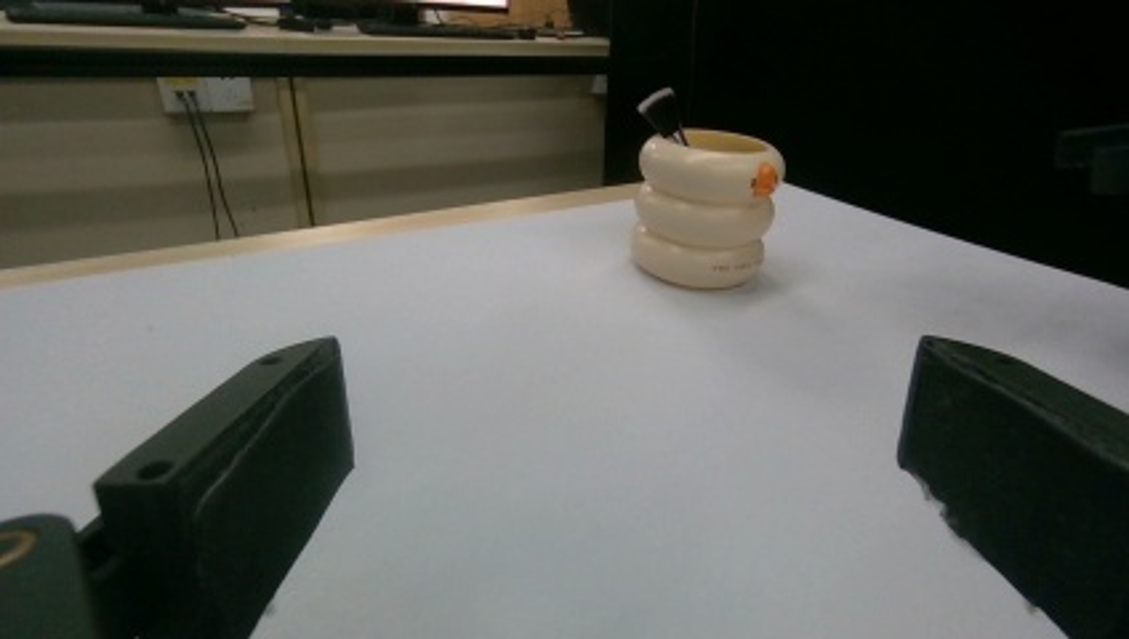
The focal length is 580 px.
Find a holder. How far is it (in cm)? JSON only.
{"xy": [706, 206], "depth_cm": 39.3}
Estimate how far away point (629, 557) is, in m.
0.216
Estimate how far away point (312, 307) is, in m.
0.368
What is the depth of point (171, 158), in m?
1.274
